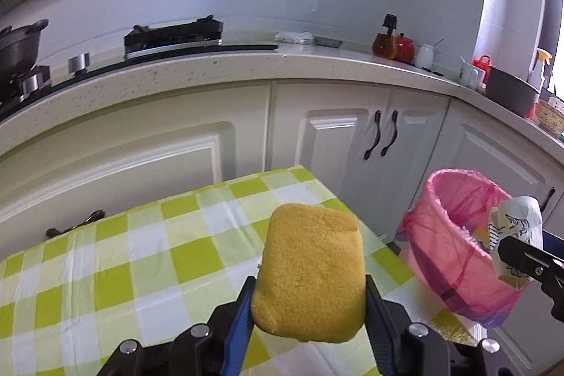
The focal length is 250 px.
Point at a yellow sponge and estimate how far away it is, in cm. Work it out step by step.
Pixel: (311, 273)
Endpoints: (261, 263), (365, 285)
Size in pixels = √((365 - 261)² + (285 - 263)²) = 106 px
Actual size ≈ 4.8 cm
Distance from the camera = focal length × actual size / size in pixels = 250 × 4.8 / 106 = 11.3 cm
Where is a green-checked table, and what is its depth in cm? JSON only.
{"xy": [105, 279], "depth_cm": 22.5}
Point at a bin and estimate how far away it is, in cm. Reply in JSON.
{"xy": [447, 246], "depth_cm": 28.1}
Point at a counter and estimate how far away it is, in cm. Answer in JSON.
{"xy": [270, 69], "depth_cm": 31.0}
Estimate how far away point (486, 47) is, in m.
0.672
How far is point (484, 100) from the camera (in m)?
0.528
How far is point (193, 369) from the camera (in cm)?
5.8
